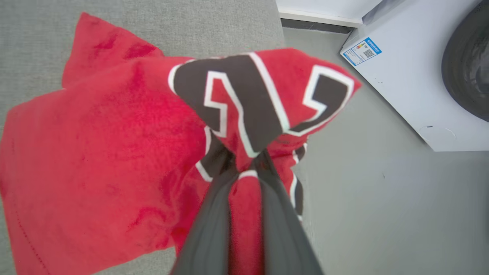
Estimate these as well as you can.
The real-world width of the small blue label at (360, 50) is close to 7.7 cm.
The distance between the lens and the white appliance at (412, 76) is 68.3 cm.
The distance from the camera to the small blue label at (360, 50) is 71.7 cm.
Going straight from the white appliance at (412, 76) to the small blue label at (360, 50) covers 21.5 cm.
